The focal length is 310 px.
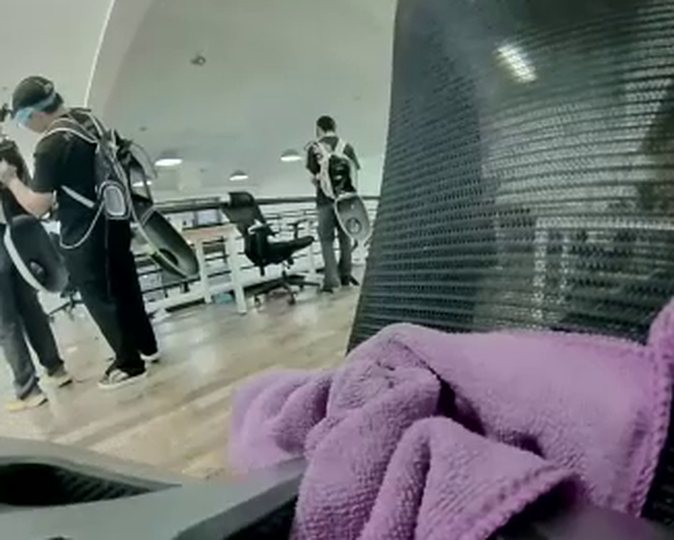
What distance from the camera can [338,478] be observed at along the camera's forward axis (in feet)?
0.23

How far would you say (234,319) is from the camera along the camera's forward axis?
8.635 feet

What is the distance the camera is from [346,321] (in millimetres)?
2282

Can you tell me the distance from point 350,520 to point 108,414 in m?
1.82

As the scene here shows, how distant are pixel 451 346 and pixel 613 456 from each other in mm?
58

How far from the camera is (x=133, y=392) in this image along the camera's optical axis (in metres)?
1.52

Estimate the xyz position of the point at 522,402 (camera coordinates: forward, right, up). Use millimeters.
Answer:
(73, 52, -37)

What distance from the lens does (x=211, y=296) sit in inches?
132.09

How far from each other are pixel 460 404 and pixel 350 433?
0.04 m

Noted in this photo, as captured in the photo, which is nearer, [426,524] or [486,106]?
[426,524]

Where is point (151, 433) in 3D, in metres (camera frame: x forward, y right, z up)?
(1.155, -0.827, -0.684)

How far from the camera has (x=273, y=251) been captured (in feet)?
9.87

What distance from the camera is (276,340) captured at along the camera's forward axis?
2075 mm

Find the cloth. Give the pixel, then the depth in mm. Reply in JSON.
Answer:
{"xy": [443, 443], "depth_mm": 66}

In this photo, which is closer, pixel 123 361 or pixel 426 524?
pixel 426 524

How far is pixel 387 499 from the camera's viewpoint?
0.06 metres

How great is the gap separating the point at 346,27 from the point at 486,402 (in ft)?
15.19

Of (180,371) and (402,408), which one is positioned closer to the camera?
(402,408)
